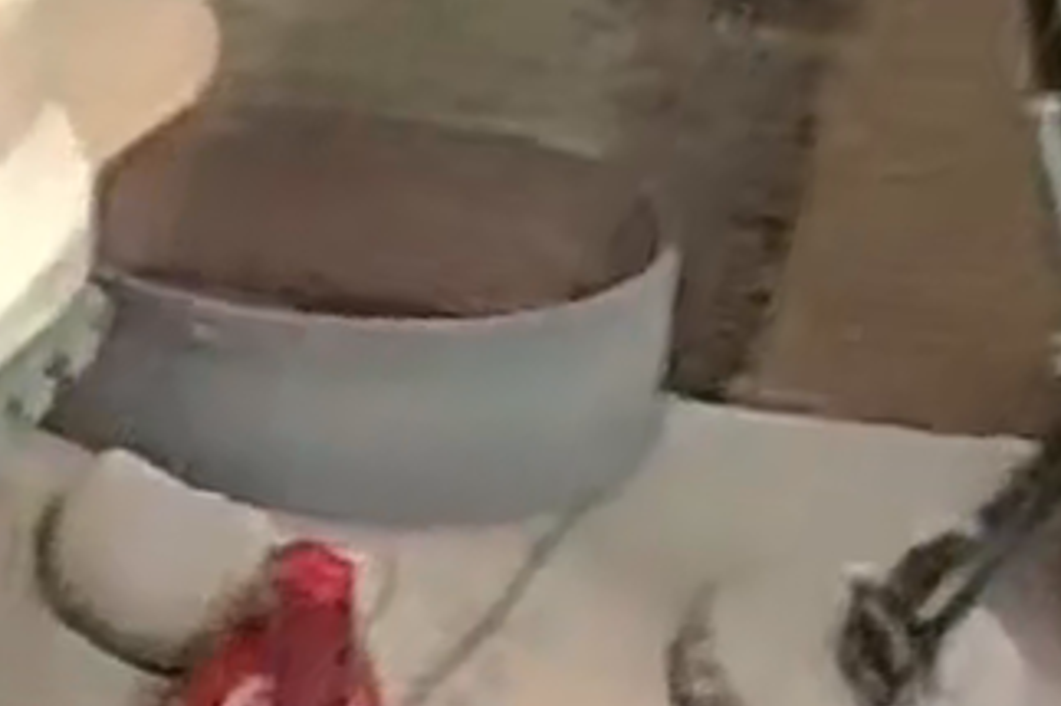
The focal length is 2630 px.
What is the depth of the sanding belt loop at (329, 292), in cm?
116.6
